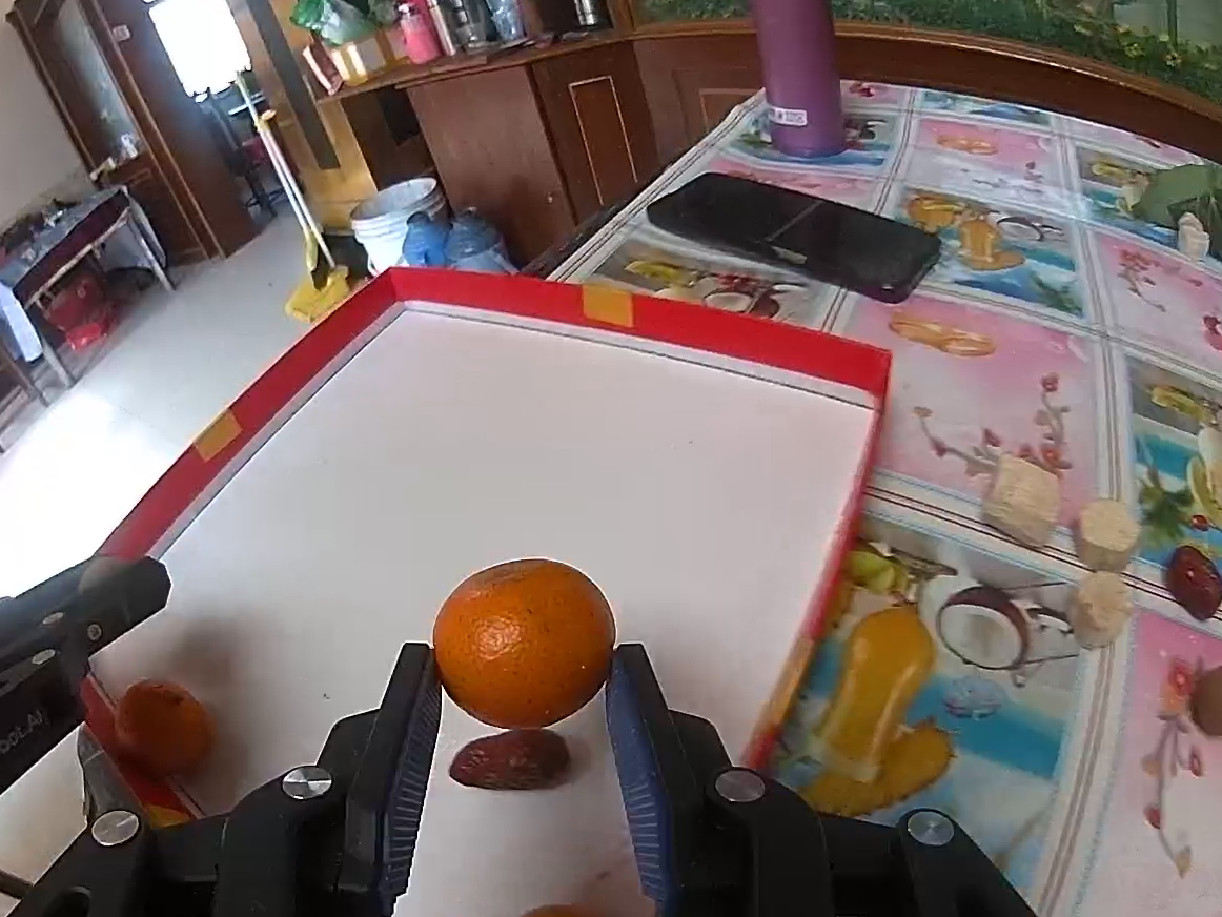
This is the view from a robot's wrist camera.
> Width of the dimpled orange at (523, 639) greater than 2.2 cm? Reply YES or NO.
YES.
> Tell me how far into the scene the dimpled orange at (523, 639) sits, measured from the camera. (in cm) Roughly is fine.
11
